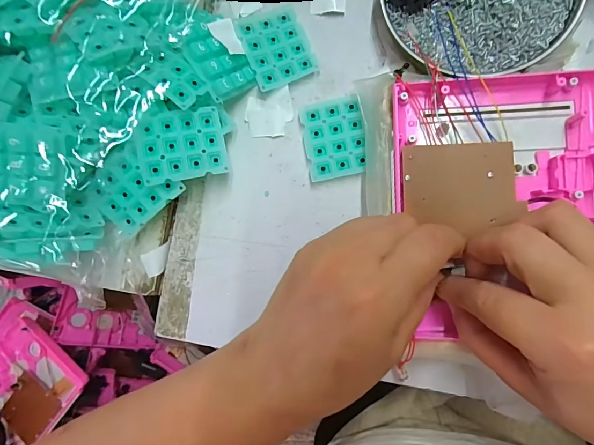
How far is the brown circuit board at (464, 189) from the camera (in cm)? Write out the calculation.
Opposite edges: (403, 203), (527, 203)
True size ~ 7.8 cm
Size in pixels = 527 - 403 = 124 px
Focal length ~ 370 px
Depth = focal length * true size / size in pixels = 370 * 7.8 / 124 = 23.3 cm
